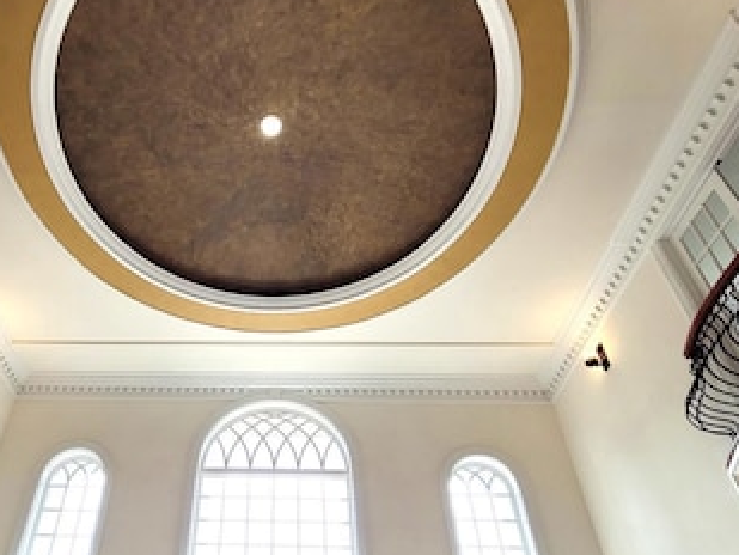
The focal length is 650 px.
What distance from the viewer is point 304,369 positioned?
632 centimetres

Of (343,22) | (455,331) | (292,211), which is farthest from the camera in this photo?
(455,331)

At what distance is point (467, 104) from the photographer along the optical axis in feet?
15.7

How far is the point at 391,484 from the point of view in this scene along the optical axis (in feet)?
19.0

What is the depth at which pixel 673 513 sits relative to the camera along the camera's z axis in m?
4.62

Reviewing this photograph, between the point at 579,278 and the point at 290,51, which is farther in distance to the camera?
the point at 579,278

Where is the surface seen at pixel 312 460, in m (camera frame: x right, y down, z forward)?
(-0.58, 1.75, 6.03)

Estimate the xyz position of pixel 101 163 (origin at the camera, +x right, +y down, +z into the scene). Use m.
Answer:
(-2.02, -0.85, 4.63)

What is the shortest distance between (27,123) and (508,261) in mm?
3815

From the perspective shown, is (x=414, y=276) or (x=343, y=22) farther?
(x=414, y=276)

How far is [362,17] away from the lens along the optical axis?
438 cm

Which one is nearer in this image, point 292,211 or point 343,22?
point 343,22

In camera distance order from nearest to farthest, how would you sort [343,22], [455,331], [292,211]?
[343,22] → [292,211] → [455,331]

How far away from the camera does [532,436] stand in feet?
20.7

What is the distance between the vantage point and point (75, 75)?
4.20m

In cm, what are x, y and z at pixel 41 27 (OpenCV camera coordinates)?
(-204, -154, 384)

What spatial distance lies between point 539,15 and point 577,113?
2.44 ft

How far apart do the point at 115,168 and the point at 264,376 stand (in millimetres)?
2596

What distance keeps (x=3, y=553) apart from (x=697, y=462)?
5227 millimetres

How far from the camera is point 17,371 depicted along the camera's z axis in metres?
5.88

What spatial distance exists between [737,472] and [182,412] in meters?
4.36

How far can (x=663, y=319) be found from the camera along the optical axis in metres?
5.00

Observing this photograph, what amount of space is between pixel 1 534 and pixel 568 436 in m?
5.13
